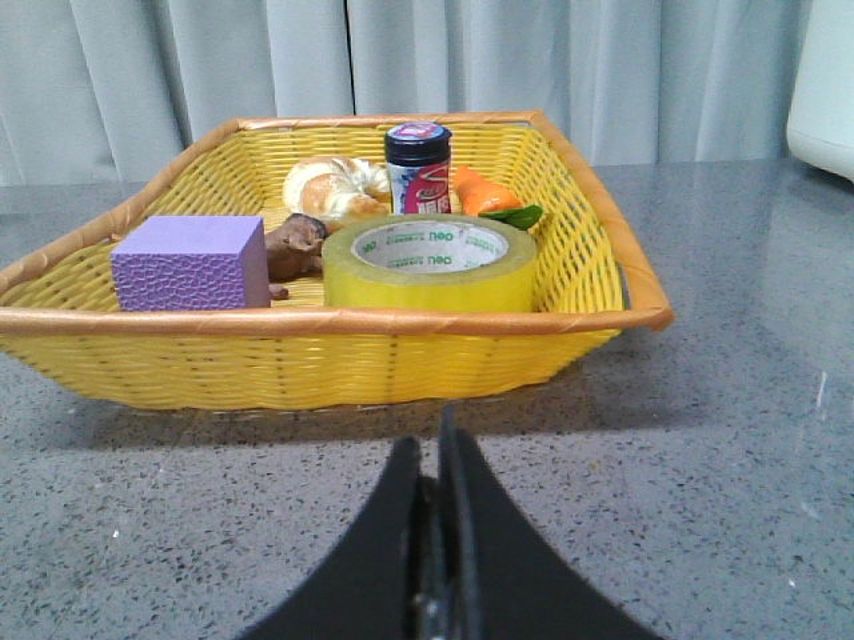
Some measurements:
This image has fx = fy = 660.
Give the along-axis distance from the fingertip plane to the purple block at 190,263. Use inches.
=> Approx. 7.9 in.
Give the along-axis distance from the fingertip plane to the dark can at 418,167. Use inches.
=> Approx. 14.6 in.
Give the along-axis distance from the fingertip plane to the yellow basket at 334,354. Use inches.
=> Approx. 5.8 in.
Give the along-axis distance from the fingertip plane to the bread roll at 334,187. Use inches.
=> Approx. 15.6 in.
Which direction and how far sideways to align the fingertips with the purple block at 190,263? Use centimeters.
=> Left by 11.4 cm.
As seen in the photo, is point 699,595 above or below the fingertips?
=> Below.
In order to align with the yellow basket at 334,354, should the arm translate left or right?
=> Left.
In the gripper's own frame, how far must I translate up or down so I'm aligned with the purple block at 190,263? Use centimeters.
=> Down by 2.0 cm.
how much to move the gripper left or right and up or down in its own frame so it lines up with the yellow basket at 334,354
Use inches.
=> Left by 1.6 in, down by 1.7 in.
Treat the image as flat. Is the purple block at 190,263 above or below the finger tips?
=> Above.
